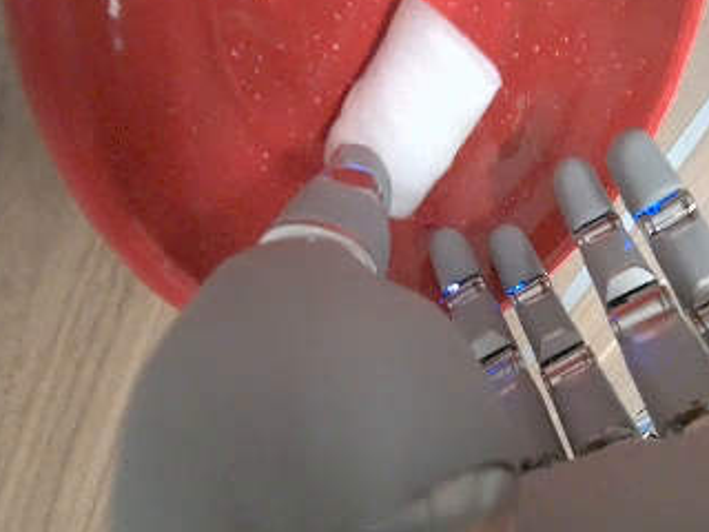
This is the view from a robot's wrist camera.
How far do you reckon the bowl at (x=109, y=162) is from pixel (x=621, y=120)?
14.1 centimeters
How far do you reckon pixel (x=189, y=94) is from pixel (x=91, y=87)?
4.0 centimeters
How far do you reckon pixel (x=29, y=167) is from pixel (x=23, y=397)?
7.8 centimeters
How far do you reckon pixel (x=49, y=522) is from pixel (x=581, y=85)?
26.0 centimeters
